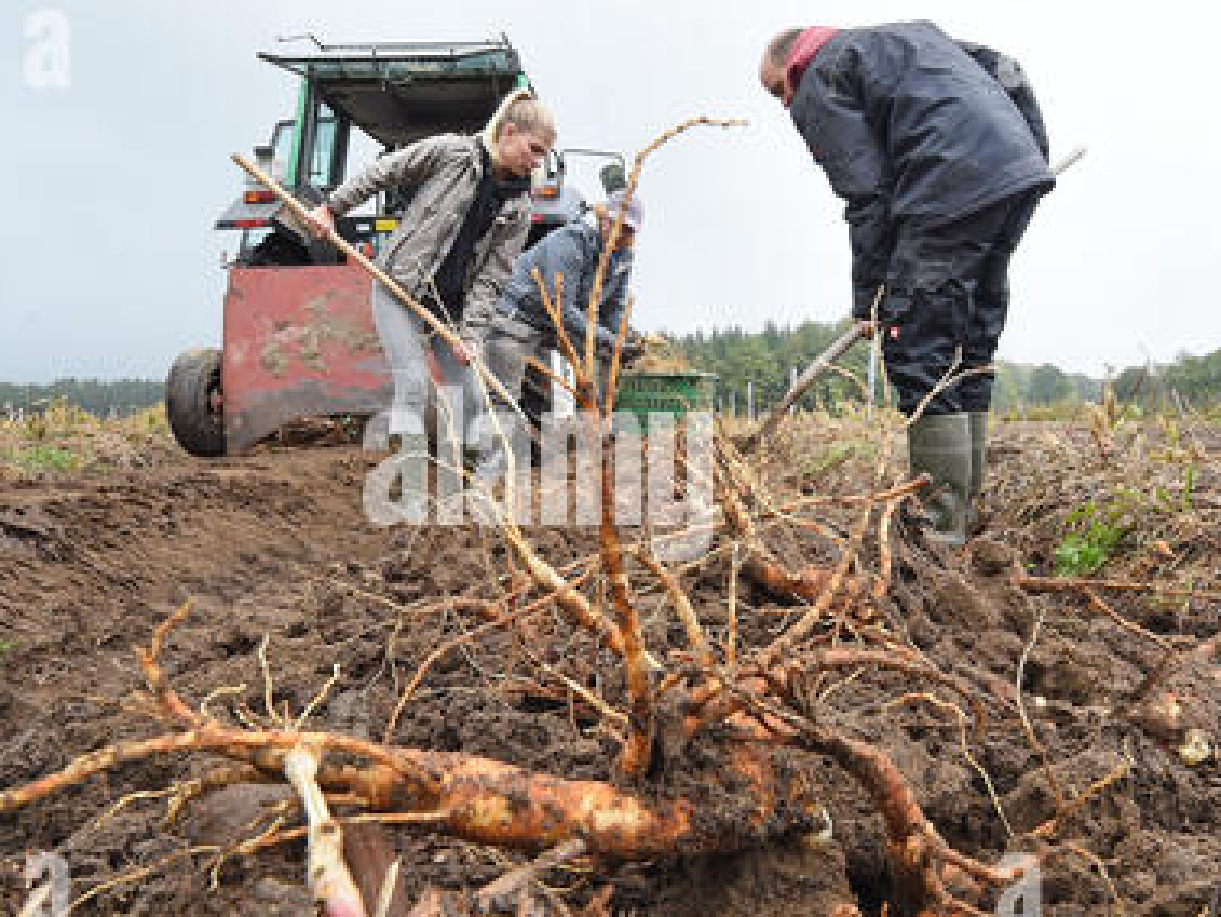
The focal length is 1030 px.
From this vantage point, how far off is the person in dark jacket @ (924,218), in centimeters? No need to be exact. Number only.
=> 316
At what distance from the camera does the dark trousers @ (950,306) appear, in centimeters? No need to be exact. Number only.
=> 319
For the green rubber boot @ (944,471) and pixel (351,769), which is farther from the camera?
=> green rubber boot @ (944,471)
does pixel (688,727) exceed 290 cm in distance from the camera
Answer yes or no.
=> No.
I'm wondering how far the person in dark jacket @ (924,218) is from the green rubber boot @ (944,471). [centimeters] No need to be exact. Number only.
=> 79
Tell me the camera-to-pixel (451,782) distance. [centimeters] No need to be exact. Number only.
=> 165
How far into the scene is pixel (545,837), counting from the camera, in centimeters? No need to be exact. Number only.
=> 164
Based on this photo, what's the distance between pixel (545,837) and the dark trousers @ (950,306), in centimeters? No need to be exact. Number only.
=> 230
